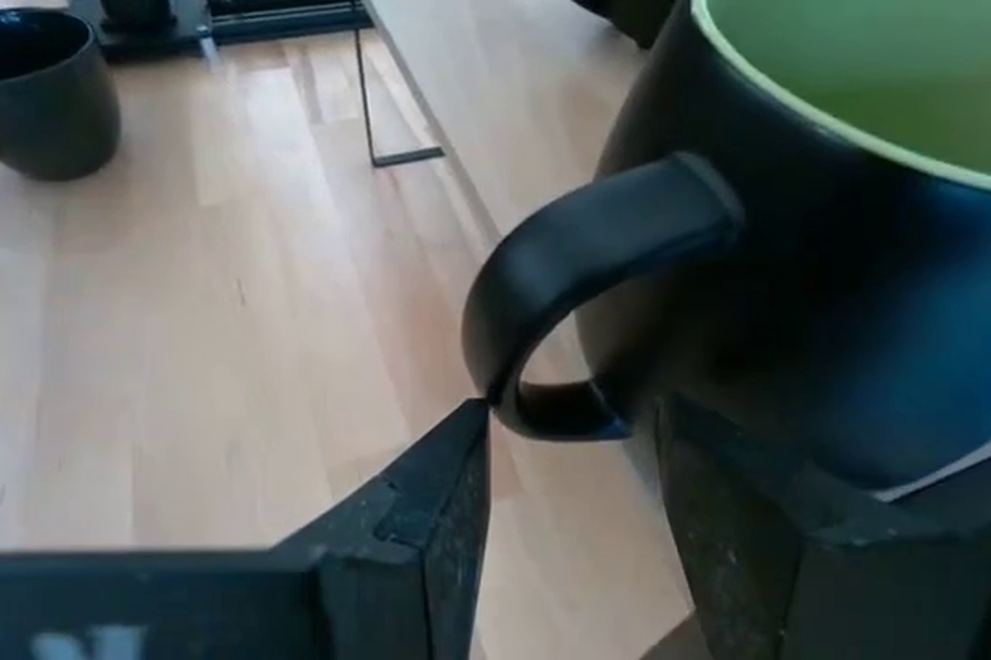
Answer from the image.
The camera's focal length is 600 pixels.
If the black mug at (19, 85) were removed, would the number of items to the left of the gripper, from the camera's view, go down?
Yes.
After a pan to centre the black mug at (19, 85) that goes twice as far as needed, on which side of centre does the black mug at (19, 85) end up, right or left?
Right.
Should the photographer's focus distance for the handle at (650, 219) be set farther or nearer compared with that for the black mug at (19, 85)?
Nearer.
